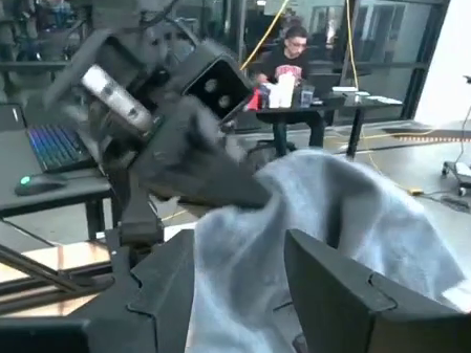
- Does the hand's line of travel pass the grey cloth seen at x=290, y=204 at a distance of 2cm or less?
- no
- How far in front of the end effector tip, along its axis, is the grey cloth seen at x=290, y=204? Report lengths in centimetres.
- 6.8cm
